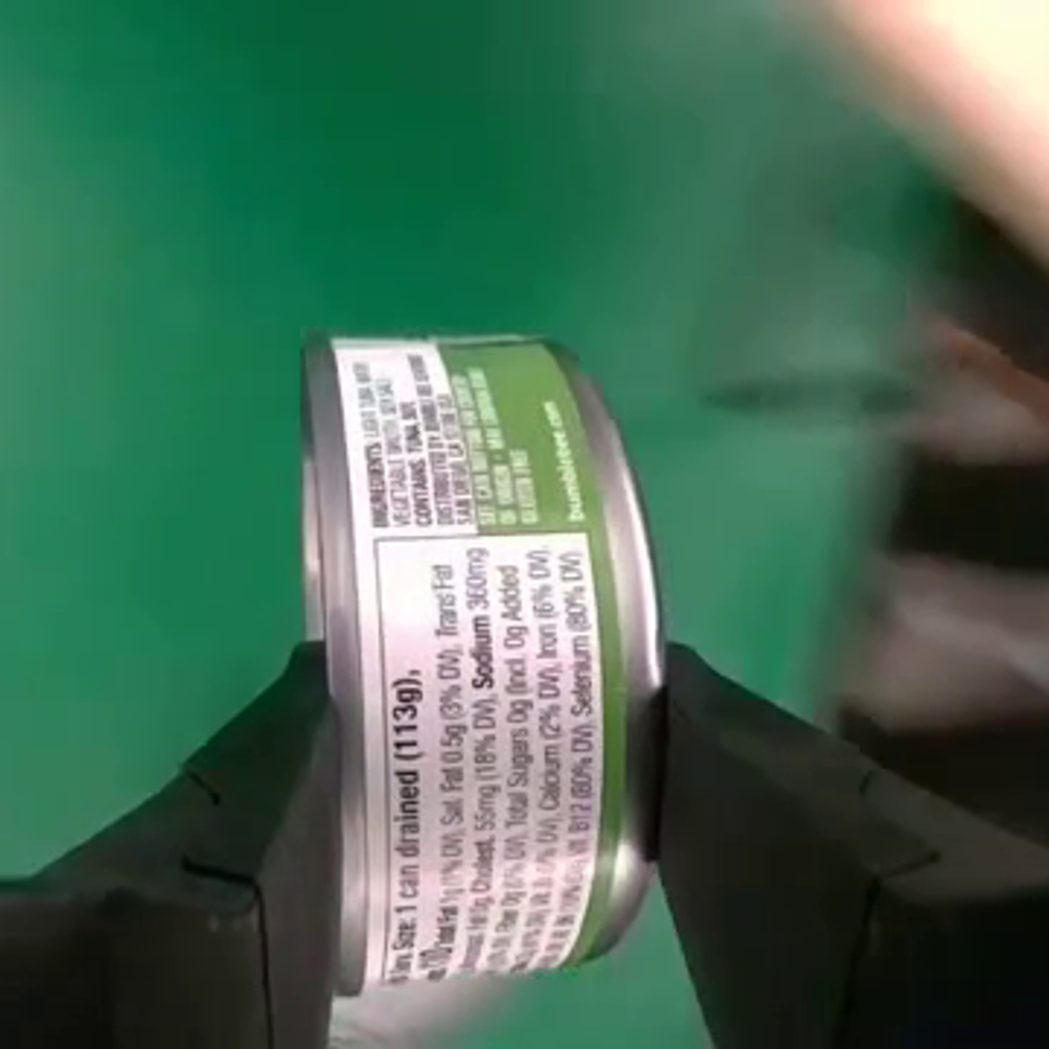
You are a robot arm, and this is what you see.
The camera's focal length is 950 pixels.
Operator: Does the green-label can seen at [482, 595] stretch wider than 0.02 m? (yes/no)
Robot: yes
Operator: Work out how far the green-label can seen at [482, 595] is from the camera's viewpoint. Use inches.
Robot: approx. 3.6 in
